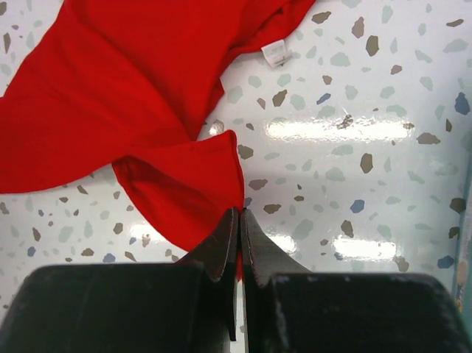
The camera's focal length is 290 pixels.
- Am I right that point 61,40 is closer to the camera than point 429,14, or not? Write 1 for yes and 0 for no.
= 0
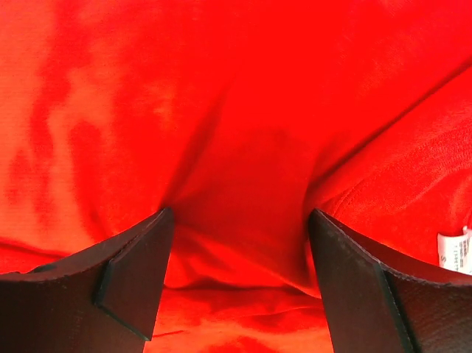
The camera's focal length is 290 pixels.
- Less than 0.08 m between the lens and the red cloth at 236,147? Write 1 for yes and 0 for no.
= 0
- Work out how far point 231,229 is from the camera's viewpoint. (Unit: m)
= 0.146
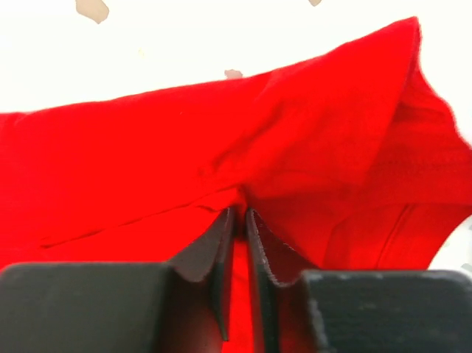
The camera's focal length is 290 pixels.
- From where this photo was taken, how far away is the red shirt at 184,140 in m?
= 0.151
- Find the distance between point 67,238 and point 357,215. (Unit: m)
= 0.184
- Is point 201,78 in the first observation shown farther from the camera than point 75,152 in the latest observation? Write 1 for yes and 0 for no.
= 1
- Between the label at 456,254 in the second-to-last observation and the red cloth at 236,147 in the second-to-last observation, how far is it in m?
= 0.125
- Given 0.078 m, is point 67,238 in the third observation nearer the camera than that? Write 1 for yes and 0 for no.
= 0
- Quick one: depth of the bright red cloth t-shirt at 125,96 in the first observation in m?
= 0.322
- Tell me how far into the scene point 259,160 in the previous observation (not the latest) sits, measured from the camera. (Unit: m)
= 0.134
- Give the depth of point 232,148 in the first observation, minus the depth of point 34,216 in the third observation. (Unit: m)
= -0.048
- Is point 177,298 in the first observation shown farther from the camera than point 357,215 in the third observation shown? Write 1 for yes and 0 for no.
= 0
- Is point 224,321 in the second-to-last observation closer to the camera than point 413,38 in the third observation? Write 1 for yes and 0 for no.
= 0
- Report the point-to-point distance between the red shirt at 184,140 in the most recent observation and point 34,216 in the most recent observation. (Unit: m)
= 0.123
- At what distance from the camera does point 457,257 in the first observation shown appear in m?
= 0.283
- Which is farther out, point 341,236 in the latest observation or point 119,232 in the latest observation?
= point 119,232 in the latest observation
